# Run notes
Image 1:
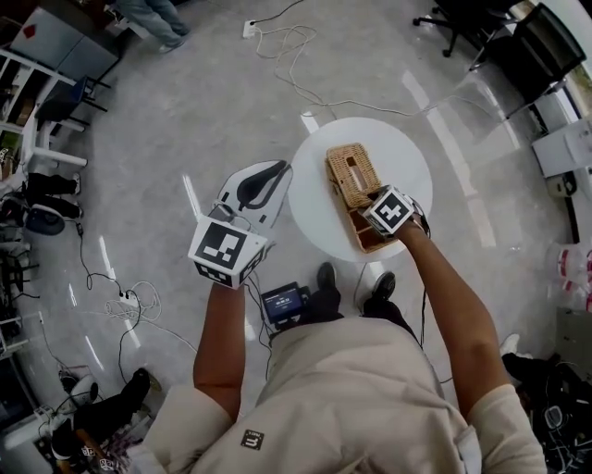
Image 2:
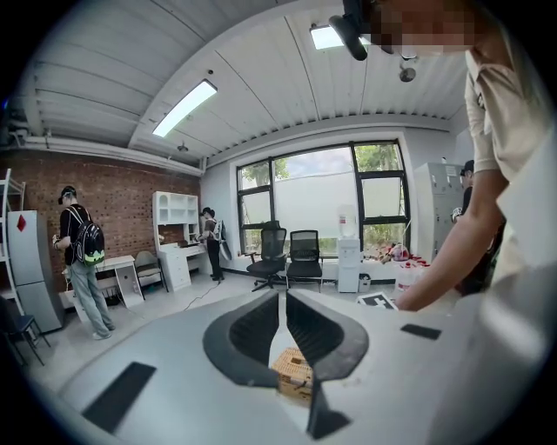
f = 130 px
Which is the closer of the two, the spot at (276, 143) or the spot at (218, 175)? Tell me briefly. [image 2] The spot at (276, 143) sits closer.
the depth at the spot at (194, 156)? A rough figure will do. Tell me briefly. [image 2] 2.8 metres or so.
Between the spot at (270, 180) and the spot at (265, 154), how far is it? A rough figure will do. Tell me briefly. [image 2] Around 0.6 metres, point to point.
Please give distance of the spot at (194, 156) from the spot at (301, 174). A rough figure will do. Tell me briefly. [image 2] ~2.7 metres
